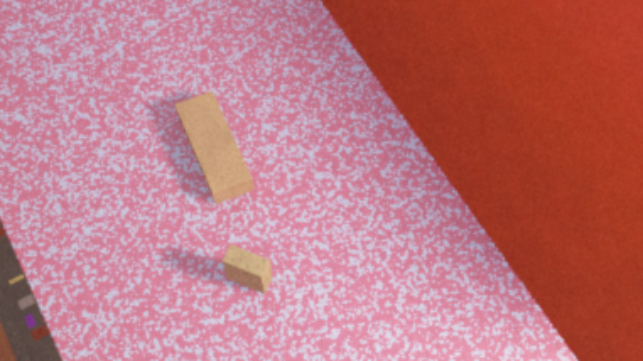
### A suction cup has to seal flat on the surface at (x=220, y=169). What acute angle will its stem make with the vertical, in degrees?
0°

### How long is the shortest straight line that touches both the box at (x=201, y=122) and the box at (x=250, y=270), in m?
0.089 m

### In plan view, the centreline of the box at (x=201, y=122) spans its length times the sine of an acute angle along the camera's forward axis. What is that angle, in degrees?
66°

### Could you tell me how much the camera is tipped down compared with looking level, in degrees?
63°

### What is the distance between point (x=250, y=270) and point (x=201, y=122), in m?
0.241 m

